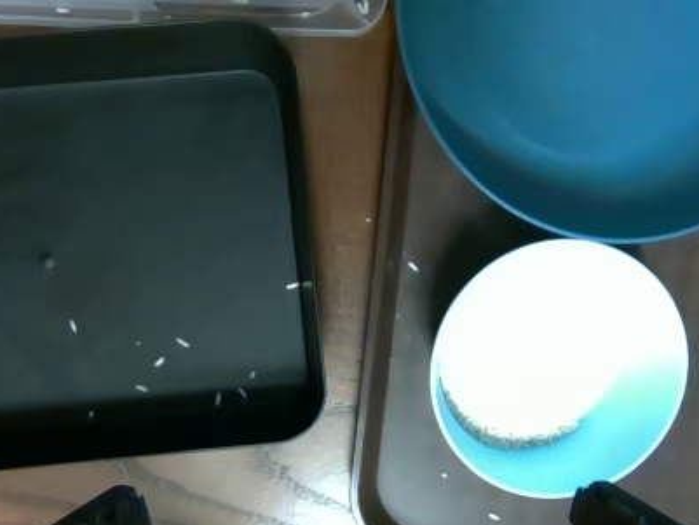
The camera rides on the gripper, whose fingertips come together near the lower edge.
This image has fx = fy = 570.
> The black tray located at 51,177 relative to the end effector axis, up/down, as seen from the wrist camera? Answer in millimetres.
11 mm up
> how far is the black tray located at 51,177 in front of gripper along the direction its pointing
Answer in millimetres.
209 mm
> right shift needed to reach the black tray located at 51,177? (Y/N)
N
